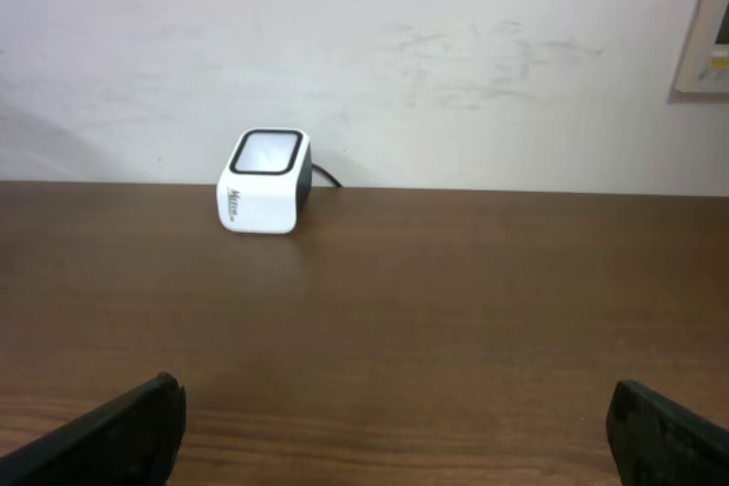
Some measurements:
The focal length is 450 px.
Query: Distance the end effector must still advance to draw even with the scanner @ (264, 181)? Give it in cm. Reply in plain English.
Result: Moving straight along its axis, the tool tip reaches the level of the scanner @ (264, 181) after 39.6 cm.
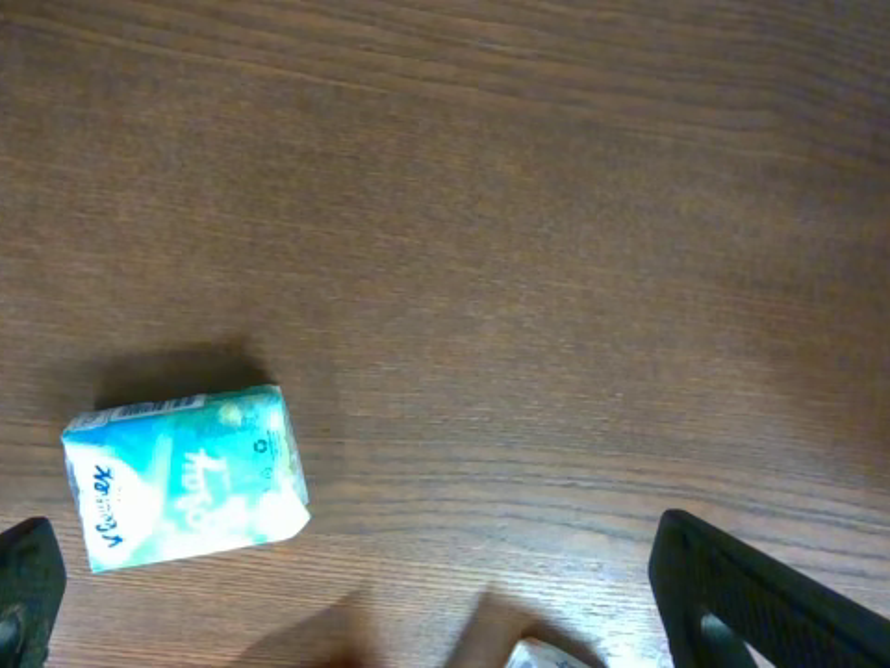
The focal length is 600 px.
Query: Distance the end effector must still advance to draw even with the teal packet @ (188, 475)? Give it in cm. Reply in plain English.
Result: Moving straight along its axis, the tool tip reaches the level of the teal packet @ (188, 475) after 8.8 cm.
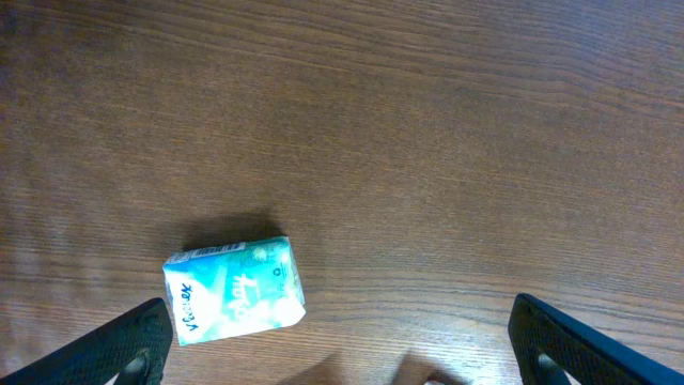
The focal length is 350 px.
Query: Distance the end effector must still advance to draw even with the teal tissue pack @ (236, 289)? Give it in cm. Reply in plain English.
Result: Moving straight along its axis, the tool tip reaches the level of the teal tissue pack @ (236, 289) after 8.5 cm.
